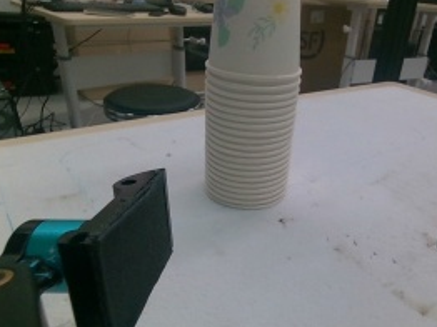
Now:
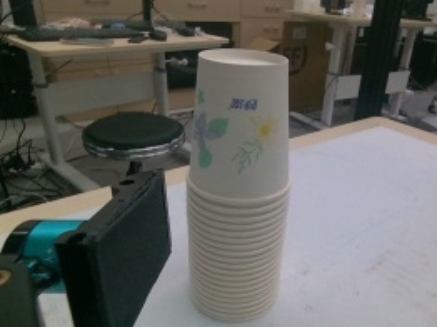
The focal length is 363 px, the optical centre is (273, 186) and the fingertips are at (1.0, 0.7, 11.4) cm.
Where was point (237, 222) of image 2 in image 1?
[251, 100]
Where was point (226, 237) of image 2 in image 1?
[240, 116]
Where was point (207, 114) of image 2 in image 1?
out of view
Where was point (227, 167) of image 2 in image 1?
[243, 43]
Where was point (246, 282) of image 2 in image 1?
[257, 166]
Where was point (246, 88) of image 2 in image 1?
out of view
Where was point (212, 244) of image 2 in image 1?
[227, 125]
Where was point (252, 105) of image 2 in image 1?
out of view
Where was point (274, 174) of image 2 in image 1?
[285, 55]
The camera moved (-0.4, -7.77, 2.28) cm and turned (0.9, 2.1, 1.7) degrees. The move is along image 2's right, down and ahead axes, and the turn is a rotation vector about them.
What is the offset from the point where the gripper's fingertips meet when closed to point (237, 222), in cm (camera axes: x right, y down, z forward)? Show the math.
Same point in image 1: (251, 100)
Lens distortion: small
Without the rotation = (251, 100) rotated by (-0.9, -2.1, -1.7) degrees = (235, 107)
Shift in y = 107 − 222 = -115 px
Pixels from centre = 107 − 186 = -79 px
Depth = (focal length × move down − pixels from centre × move ahead) / shift = (363 × (-7.77) − (-79) × 2.28) / (-115) = (-2820.51 − (-180.12)) / (-115) = -2640.39 / (-115) = 23.0 cm
Right of the camera = (x − centre x) × depth / focal length = (237 − 273) × 23.0 / 363 = -2.3 cm
Down from the camera = (y − centre y) × depth / focal length = (222 − 186) × 23.0 / 363 = 2.3 cm
From the fingertips = (right, down, depth) − fingertips = (-2.3, 2.3, 23.0) − (1.0, 0.7, 11.4) = (-3.3, 1.6, 11.6) cm
If I closed now, would that point be between the fingertips? no
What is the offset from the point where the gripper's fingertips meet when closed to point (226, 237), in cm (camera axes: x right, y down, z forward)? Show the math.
Same point in image 1: (240, 116)
Lens distortion: small
Without the rotation = (240, 116) rotated by (-0.9, -2.1, -1.7) degrees = (225, 123)
Shift in y = 123 − 237 = -114 px
Pixels from centre = 123 − 186 = -63 px
Depth = (focal length × move down − pixels from centre × move ahead) / shift = (363 × (-7.77) − (-63) × 2.28) / (-114) = (-2820.51 − (-143.64)) / (-114) = -2676.87 / (-114) = 23.5 cm
Right of the camera = (x − centre x) × depth / focal length = (226 − 273) × 23.5 / 363 = -3.0 cm
Down from the camera = (y − centre y) × depth / focal length = (237 − 186) × 23.5 / 363 = 3.3 cm
From the fingertips = (right, down, depth) − fingertips = (-3.0, 3.3, 23.5) − (1.0, 0.7, 11.4) = (-4.0, 2.6, 12.1) cm
If I closed now, would that point be between the fingertips? no
